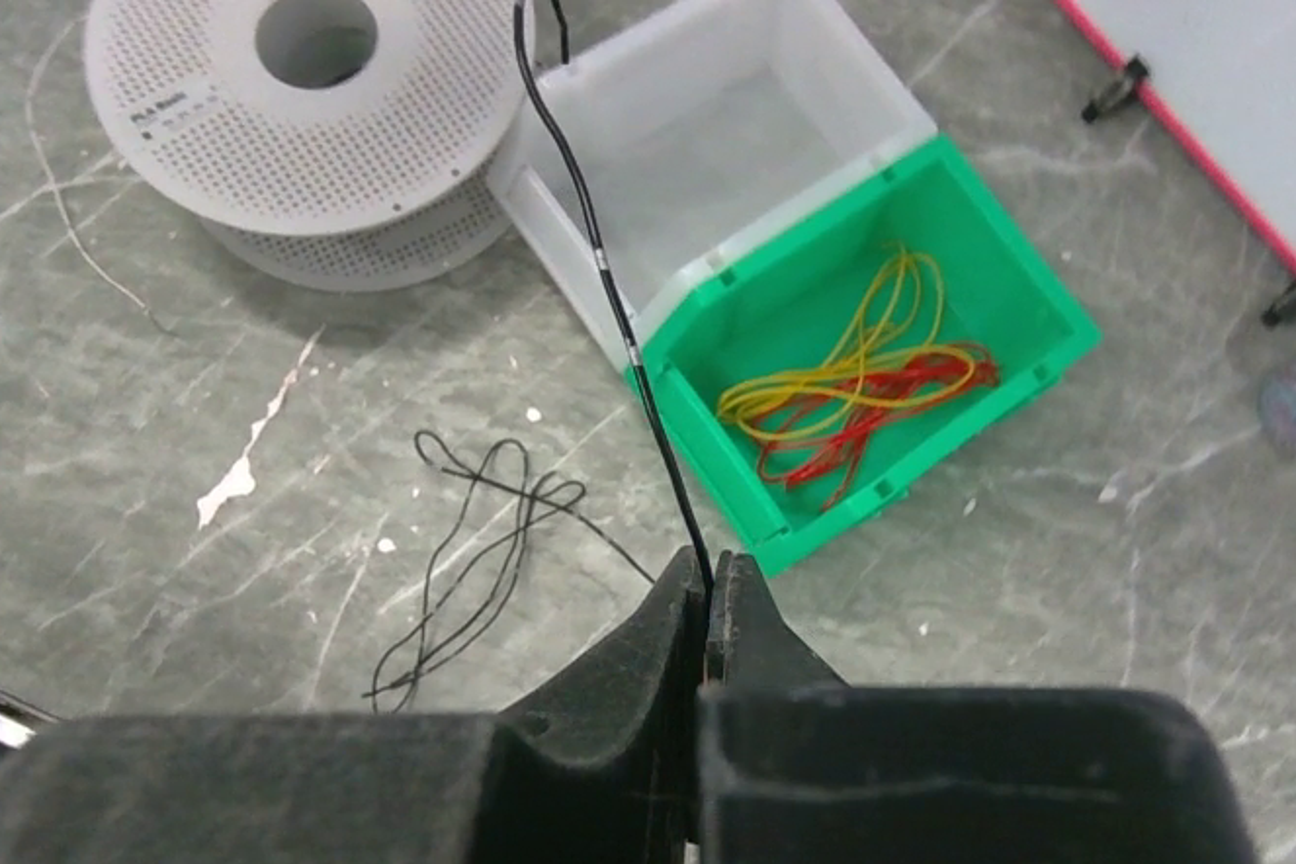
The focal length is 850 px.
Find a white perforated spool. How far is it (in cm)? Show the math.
Position in the image: (290, 161)
Opposite edges: (100, 118), (511, 118)
Apparent size = 511 − 100 = 411 px
Physical size ≈ 17.9 cm
Distance = focal length × physical size ÷ apparent size = 850 × 17.9 ÷ 411 = 37.0 cm
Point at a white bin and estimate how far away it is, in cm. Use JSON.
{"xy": [734, 108], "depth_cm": 46.8}
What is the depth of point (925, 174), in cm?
39.4
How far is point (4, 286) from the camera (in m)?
0.421
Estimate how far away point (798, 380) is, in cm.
42.4
